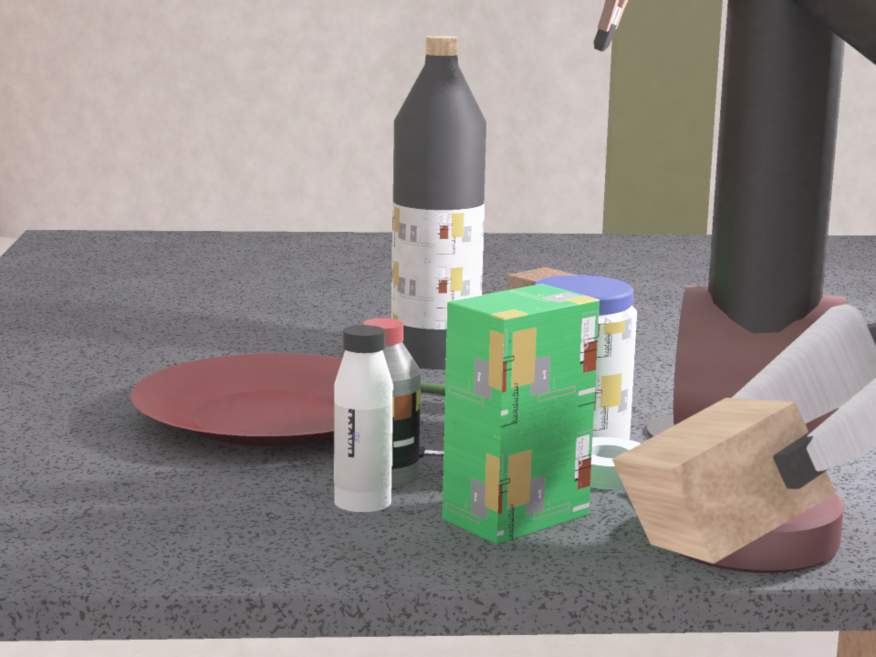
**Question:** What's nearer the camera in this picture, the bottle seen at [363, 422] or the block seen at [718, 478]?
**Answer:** block

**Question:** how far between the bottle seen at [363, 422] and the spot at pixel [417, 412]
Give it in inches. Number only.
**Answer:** 3.1

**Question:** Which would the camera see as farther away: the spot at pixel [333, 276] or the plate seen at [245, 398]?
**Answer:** spot at pixel [333, 276]

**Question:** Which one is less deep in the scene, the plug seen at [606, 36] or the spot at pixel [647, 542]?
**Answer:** spot at pixel [647, 542]

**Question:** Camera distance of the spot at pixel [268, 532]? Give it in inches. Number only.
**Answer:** 42.0

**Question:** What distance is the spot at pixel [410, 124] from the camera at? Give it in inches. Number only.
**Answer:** 55.6

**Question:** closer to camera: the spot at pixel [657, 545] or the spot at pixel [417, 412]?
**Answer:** spot at pixel [657, 545]

